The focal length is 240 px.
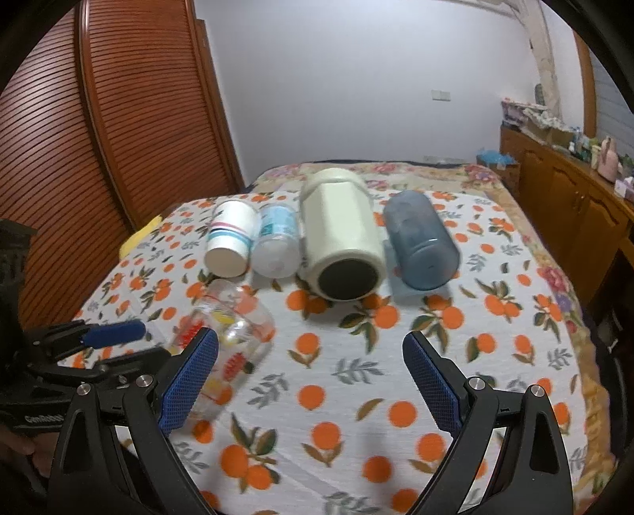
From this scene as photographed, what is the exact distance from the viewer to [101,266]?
63.8cm

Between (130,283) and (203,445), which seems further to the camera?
(130,283)

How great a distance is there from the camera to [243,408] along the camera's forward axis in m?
0.162

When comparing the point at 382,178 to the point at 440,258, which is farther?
the point at 382,178

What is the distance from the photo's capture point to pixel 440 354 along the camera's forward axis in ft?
0.561

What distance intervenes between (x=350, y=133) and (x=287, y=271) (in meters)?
2.046

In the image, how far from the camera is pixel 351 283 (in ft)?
0.695

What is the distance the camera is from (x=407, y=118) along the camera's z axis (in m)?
1.698

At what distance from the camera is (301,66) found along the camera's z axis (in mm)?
1589

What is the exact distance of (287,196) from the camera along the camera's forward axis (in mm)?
447

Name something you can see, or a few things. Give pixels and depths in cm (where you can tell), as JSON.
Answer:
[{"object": "white paper cup", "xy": [232, 242], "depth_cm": 26.2}, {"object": "blue tumbler", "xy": [420, 242], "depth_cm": 20.1}, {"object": "cream flask", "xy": [341, 246], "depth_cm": 19.1}, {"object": "clear blue-labelled bottle", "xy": [277, 246]}, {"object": "wooden sideboard", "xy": [575, 202]}]

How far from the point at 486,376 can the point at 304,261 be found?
231 mm

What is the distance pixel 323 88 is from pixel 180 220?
74.85 inches

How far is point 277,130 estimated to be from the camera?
2035 mm

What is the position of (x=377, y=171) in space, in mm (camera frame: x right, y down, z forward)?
(363, -490, 1215)

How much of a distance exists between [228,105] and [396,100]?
156.8 cm

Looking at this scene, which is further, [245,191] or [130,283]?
[245,191]

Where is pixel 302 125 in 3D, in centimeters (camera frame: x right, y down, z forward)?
(-7.4, -124.0, 196.4)
